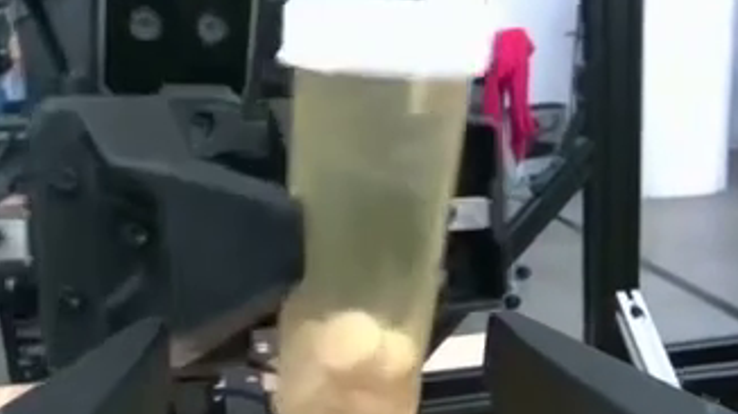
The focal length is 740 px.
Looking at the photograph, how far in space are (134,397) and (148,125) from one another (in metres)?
0.082

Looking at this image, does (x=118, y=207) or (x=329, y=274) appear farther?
(x=118, y=207)

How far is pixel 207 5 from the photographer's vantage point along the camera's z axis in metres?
0.200

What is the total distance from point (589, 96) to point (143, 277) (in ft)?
1.772

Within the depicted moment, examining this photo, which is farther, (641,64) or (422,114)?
(641,64)

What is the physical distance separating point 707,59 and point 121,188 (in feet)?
16.122

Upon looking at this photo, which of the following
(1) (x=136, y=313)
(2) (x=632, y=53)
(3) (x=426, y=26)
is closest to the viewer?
(3) (x=426, y=26)

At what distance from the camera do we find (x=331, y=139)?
9.7cm

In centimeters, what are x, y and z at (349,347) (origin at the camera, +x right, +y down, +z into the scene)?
(-0.3, 2.0, 10.7)

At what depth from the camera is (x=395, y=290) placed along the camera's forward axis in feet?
0.350

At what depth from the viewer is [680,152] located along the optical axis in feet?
15.333

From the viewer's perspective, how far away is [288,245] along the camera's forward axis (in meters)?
0.108

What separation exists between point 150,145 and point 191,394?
498mm

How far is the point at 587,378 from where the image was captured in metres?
0.085

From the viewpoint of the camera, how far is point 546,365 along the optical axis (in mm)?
90

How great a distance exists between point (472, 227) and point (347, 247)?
11.8cm

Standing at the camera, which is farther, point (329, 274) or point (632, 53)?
point (632, 53)

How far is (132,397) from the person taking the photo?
0.081 m

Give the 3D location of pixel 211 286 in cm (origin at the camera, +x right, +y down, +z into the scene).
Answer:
(-2.7, 1.4, 12.4)

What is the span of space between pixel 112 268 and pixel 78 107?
34mm

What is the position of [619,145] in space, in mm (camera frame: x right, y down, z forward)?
(198, -49, 630)

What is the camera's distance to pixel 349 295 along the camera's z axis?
0.349 ft

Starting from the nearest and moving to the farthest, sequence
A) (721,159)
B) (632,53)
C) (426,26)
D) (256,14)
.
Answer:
1. (426,26)
2. (256,14)
3. (632,53)
4. (721,159)
